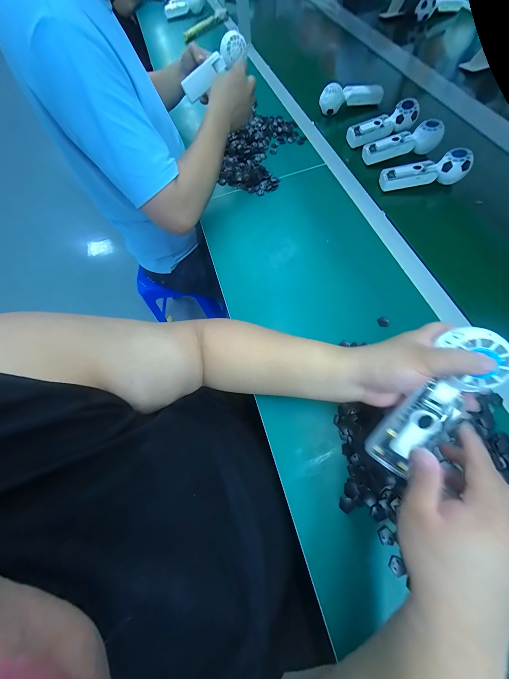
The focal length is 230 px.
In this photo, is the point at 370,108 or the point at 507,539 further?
the point at 370,108

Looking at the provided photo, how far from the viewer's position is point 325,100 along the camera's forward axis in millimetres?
623

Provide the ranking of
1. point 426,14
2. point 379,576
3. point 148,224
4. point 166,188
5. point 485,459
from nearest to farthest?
point 485,459 → point 379,576 → point 166,188 → point 148,224 → point 426,14

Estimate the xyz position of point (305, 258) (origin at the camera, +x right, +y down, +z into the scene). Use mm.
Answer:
(115, -184, 529)

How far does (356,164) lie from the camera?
1.962 feet

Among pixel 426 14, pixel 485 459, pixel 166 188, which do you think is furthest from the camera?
pixel 426 14

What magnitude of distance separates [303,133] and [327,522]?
88.2cm

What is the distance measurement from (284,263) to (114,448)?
462mm

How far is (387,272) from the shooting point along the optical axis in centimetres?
54.9

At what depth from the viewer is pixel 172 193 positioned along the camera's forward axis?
430 millimetres

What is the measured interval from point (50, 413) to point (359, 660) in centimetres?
36.1

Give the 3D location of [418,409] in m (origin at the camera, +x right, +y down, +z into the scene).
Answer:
(0.178, 0.075, 0.251)

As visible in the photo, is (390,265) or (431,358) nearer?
(431,358)

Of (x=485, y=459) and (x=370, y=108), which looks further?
(x=370, y=108)

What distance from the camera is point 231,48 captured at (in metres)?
0.521

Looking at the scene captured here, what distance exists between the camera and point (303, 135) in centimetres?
63.7

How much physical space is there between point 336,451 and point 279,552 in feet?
0.547

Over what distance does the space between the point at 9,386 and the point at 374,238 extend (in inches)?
24.51

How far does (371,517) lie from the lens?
0.311 m

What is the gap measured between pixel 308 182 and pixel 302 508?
0.659m

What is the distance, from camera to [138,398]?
22.7cm

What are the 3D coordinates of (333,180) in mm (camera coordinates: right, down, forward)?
(183, -369, 540)

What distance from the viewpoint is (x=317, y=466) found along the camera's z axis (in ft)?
1.120
